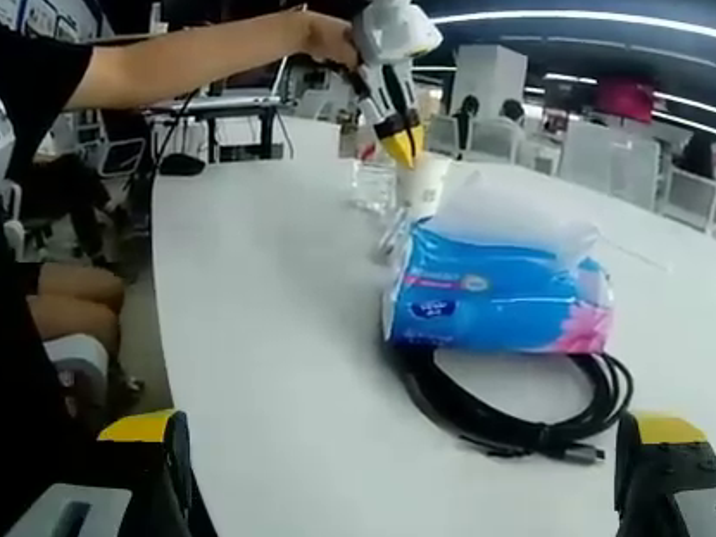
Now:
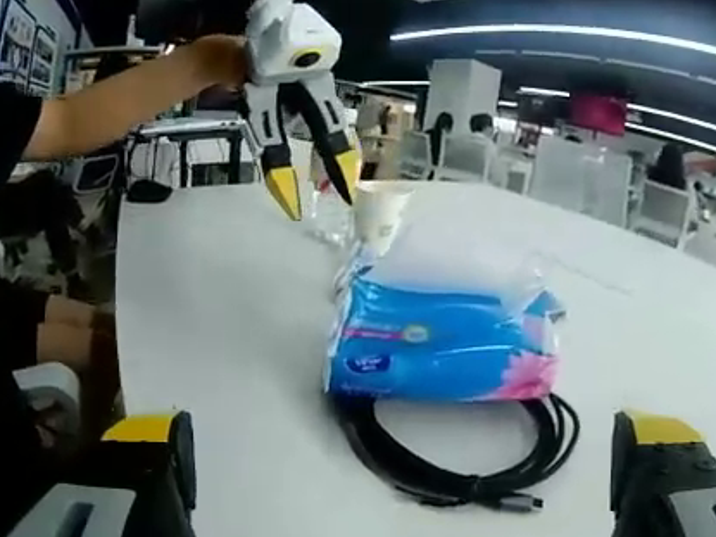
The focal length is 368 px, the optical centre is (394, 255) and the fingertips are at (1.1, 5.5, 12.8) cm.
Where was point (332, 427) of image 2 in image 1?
[390, 376]
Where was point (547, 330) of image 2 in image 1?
[601, 284]
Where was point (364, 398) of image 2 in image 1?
[425, 345]
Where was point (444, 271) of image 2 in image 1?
[498, 226]
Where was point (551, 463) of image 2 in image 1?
[608, 415]
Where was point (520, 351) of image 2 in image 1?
[579, 302]
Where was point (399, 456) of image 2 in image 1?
[462, 405]
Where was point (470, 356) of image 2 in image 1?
[529, 305]
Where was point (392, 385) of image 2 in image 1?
[454, 333]
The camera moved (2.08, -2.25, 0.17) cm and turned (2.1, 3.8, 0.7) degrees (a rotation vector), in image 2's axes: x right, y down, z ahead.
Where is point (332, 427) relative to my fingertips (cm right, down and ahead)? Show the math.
In image 1: (390, 376)
Lens distortion: too large to triangulate
Depth ≈ 19.1 cm
Right of the camera ≈ -3.5 cm
Down from the camera ≈ 9.8 cm
From the fingertips = (right, down, depth) − fingertips = (-3.5, 9.8, 19.1) − (1.1, 5.5, 12.8) = (-4.6, 4.3, 6.3) cm
If I closed now, would that point be between the fingertips? no
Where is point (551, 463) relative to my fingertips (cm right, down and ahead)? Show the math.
In image 1: (608, 415)
Lens distortion: too large to triangulate
Depth ≈ 16.8 cm
Right of the camera ≈ 8.8 cm
Down from the camera ≈ 11.7 cm
From the fingertips = (right, down, depth) − fingertips = (8.8, 11.7, 16.8) − (1.1, 5.5, 12.8) = (7.7, 6.2, 4.0) cm
If I closed now, would that point be between the fingertips? no
